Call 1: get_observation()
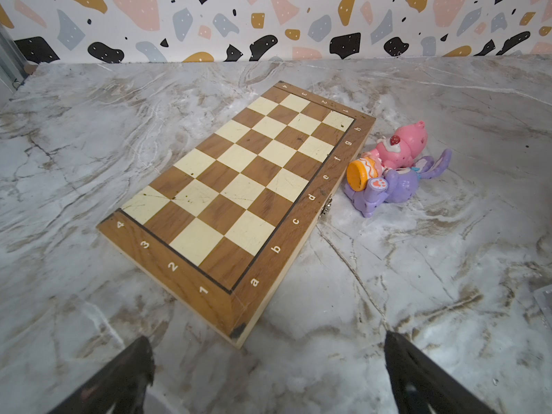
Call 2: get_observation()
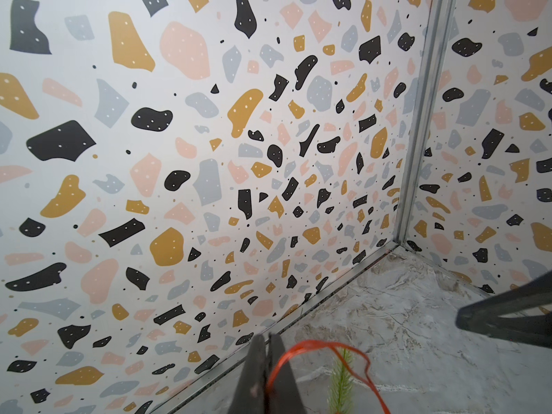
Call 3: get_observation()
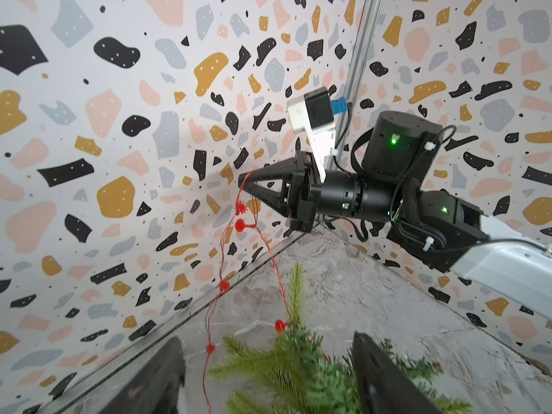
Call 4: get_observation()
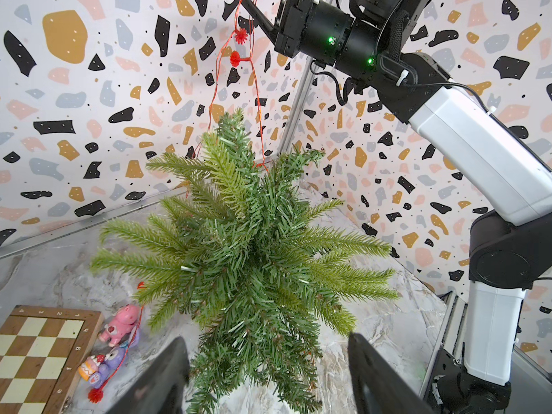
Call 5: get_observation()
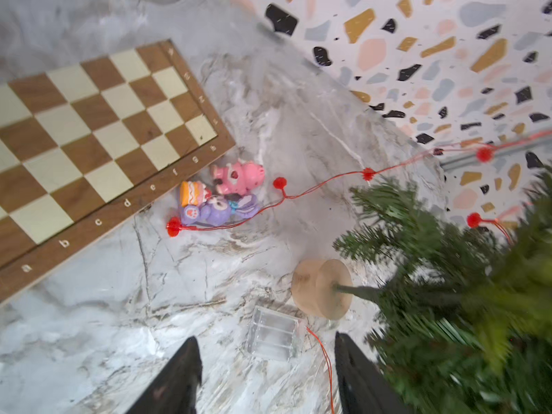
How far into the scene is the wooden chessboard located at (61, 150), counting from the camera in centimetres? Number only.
18.0
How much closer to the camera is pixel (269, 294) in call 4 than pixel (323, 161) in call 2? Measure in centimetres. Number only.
22.9
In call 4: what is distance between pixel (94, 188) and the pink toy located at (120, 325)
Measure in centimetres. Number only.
29.7
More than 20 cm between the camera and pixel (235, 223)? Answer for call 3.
Yes.
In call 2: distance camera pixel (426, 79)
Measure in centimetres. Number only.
53.3
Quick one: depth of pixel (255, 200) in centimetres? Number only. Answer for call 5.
28.8
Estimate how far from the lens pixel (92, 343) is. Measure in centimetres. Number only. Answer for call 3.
43.4
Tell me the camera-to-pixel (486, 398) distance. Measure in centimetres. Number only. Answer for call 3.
48.5
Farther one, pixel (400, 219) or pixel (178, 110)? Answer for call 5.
pixel (178, 110)
